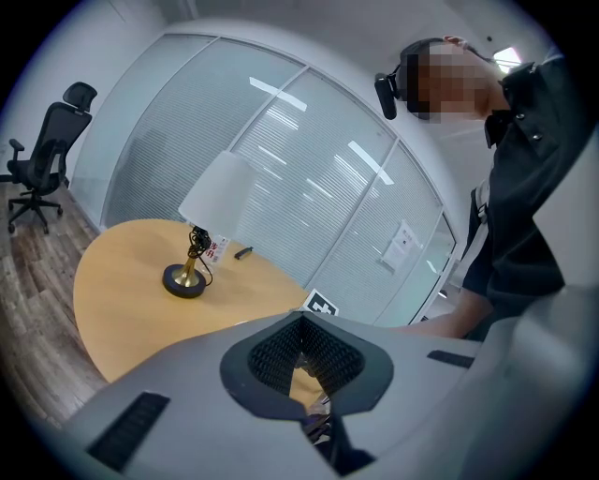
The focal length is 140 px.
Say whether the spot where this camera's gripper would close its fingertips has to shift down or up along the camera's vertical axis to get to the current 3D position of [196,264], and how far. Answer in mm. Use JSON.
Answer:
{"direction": "down", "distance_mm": 42}

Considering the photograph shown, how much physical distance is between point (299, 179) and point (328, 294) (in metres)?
1.050

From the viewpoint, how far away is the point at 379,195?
3.877 ft

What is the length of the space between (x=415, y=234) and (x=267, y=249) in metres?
1.612

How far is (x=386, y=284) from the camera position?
1.391 metres

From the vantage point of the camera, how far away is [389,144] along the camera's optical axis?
1.113 metres

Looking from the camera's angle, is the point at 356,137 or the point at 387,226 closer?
the point at 356,137

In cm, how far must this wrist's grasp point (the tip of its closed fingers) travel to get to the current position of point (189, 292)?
38.2

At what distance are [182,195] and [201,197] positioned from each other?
96.0 centimetres

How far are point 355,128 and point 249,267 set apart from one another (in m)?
1.415

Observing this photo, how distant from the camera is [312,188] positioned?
1068mm

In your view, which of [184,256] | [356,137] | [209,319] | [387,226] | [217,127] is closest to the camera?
[209,319]

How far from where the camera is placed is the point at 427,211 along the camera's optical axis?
1347 mm

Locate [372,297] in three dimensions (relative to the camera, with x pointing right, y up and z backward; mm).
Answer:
(794, -629, -1382)

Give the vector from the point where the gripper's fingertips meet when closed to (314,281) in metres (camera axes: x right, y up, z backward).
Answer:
(0.122, -0.315, -1.107)

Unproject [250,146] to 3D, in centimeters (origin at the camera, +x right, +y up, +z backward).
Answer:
(-36.9, 70.6, -92.1)

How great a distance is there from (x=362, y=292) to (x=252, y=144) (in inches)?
66.05

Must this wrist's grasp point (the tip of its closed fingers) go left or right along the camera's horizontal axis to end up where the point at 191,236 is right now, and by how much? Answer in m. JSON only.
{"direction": "left", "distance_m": 0.296}

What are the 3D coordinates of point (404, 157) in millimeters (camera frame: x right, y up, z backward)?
(1122, 887, -1169)

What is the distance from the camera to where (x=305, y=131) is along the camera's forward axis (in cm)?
96.7

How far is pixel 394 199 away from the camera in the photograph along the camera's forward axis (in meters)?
1.221

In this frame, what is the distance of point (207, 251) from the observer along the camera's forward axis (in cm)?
45.2

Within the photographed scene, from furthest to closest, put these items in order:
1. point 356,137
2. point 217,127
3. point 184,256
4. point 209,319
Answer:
point 356,137, point 217,127, point 184,256, point 209,319

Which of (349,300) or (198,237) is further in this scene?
(349,300)

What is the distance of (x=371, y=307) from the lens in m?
1.412

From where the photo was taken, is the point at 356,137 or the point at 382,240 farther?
the point at 382,240

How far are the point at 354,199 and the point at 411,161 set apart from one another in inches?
36.06
